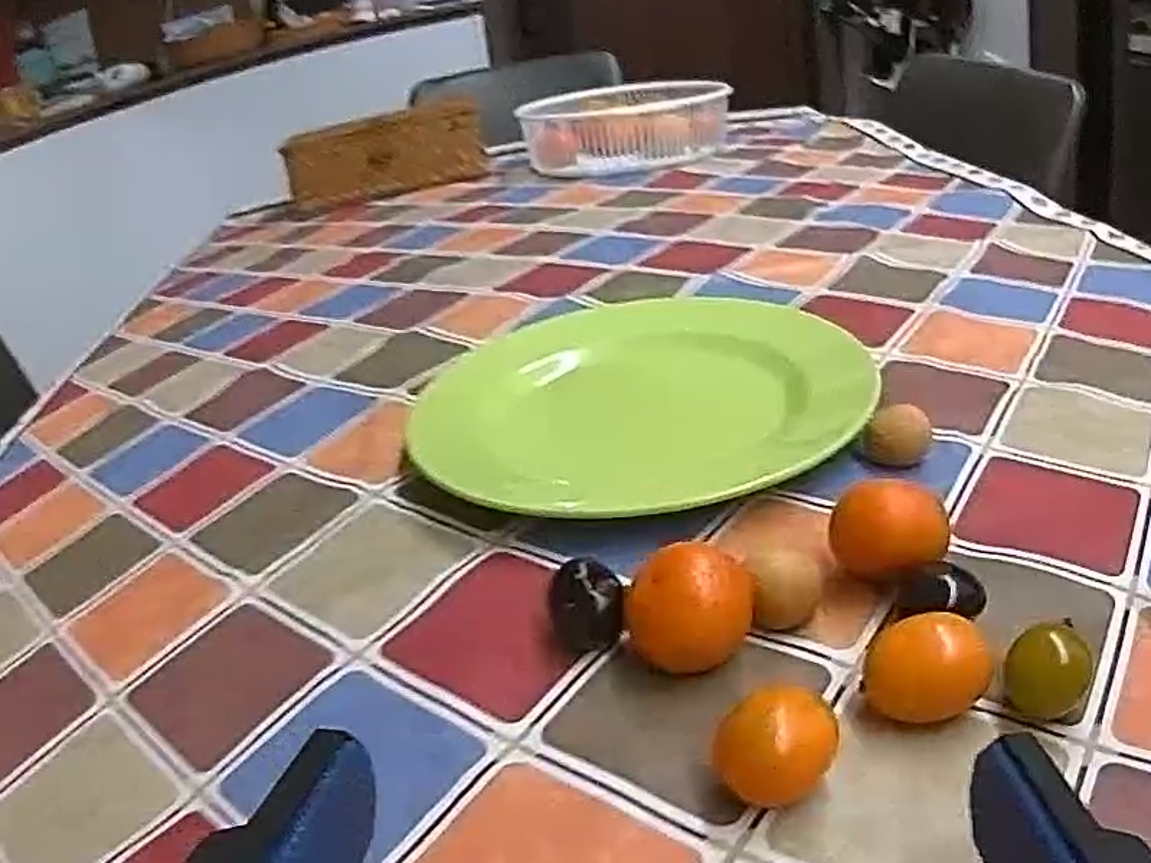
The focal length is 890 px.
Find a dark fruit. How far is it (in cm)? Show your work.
Position in the image: (589, 595)
Endpoints: (587, 558), (587, 651)
Apparent size = 651 − 558 = 93 px
Real size ≈ 3.0 cm
Distance = focal length × real size ÷ apparent size = 890 × 3.0 ÷ 93 = 28.7 cm
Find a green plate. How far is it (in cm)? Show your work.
Position in the image: (646, 407)
Endpoints: (407, 436), (878, 380)
Apparent size = √((878 − 407)² + (436 − 380)²) = 474 px
Real size ≈ 21.6 cm
Distance = focal length × real size ÷ apparent size = 890 × 21.6 ÷ 474 = 40.6 cm
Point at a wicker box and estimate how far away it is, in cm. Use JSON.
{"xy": [421, 147], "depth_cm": 99.7}
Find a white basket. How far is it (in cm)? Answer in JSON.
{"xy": [621, 127], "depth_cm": 92.6}
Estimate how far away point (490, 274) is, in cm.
66.0
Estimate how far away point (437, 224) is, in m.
0.847
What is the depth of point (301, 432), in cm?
45.9
